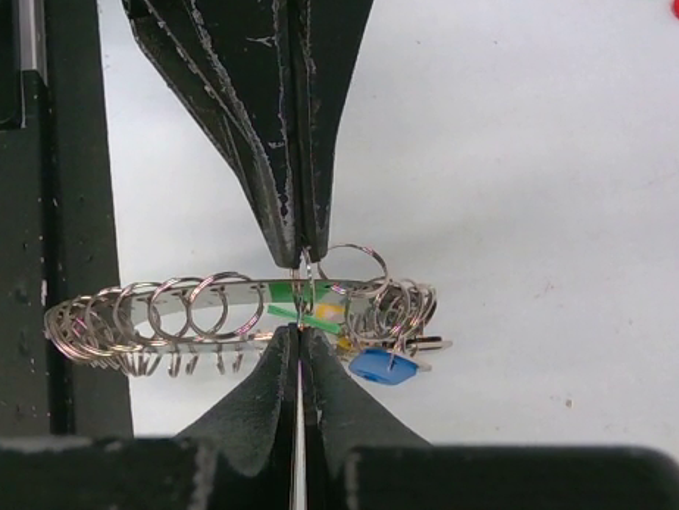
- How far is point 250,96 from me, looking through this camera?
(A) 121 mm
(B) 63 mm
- A
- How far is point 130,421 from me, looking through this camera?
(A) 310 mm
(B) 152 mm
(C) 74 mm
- A
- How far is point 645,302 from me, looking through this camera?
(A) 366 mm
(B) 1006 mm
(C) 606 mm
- A
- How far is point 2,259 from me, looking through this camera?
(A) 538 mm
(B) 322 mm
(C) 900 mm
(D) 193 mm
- B
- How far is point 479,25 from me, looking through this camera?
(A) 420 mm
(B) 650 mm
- A
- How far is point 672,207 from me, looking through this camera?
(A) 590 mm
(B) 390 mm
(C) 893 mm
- B
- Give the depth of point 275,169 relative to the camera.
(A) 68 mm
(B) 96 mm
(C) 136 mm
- C
